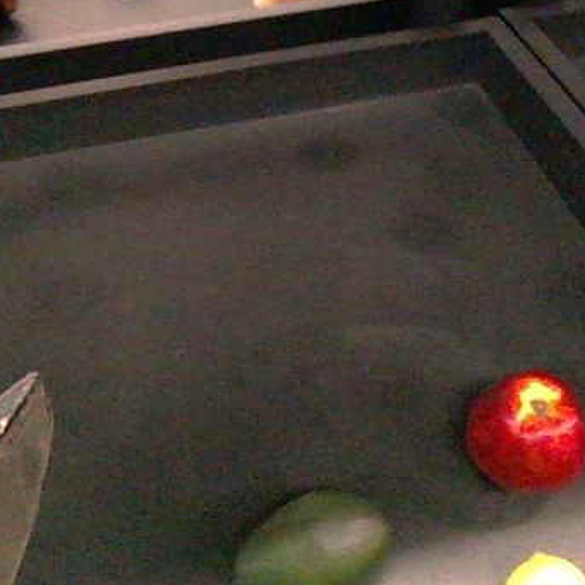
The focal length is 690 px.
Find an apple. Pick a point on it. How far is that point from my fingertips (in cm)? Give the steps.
Where the fingertips would meet: at (313, 391), depth ~ 10.0 cm
Apple: at (529, 431), depth ~ 43.6 cm
Forward = object depth - fingertip depth = 43.6 - 10.0 = 33.6 cm
Right of the fingertips ~ 16.5 cm
Down from the fingertips ~ 10.1 cm
Distance = sqrt(forward**2 + right**2 + down**2) = sqrt(33.6**2 + 16.5**2 + 10.1**2) = 38.8 cm
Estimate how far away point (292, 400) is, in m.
0.52
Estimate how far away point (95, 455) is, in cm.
49.9
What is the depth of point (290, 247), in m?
0.62
